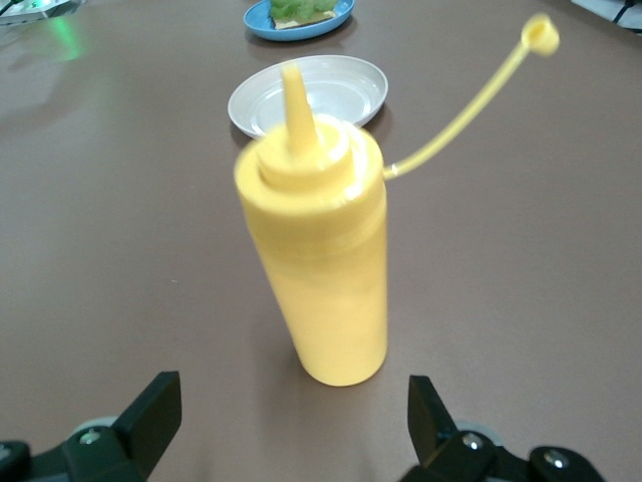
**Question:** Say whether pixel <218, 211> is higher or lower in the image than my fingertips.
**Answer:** Higher.

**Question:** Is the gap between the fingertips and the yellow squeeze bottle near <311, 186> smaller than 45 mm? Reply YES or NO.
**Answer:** NO.

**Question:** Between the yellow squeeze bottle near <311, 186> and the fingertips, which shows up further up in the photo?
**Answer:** The yellow squeeze bottle near <311, 186>.

